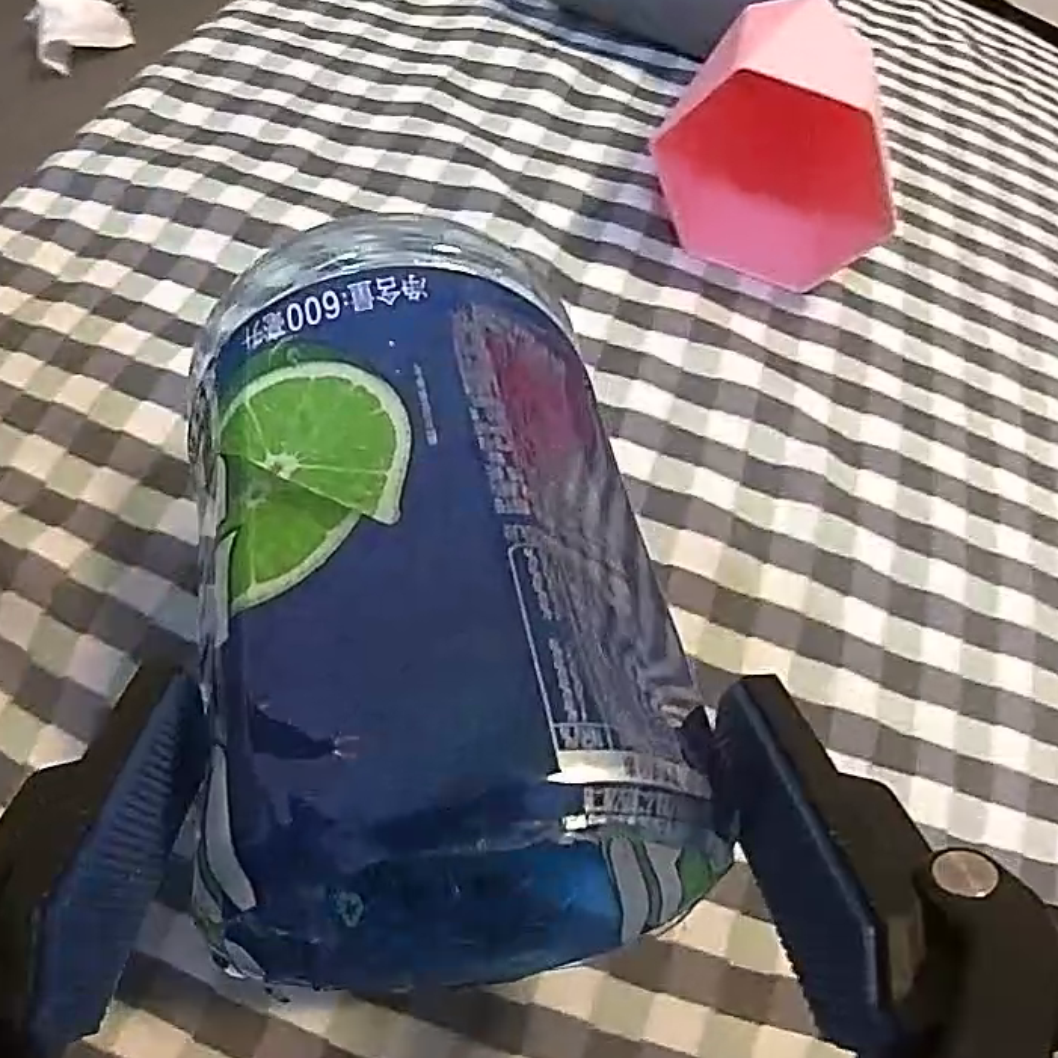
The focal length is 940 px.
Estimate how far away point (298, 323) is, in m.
0.128
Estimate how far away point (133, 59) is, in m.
0.670
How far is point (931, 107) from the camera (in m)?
0.337
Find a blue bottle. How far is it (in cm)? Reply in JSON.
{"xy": [449, 688], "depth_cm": 9.2}
